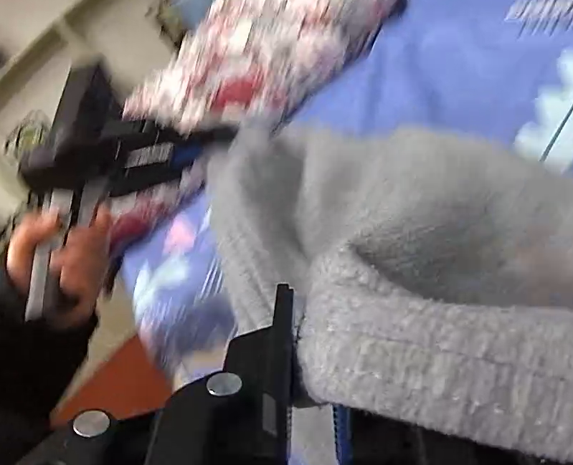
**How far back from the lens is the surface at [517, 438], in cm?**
6.0 cm

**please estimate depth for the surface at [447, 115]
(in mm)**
433 mm

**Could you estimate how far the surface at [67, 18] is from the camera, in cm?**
198.1 cm

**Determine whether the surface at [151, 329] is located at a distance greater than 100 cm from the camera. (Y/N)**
N

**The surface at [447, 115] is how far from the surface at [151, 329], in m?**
0.404 m

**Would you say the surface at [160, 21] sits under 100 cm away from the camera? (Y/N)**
N

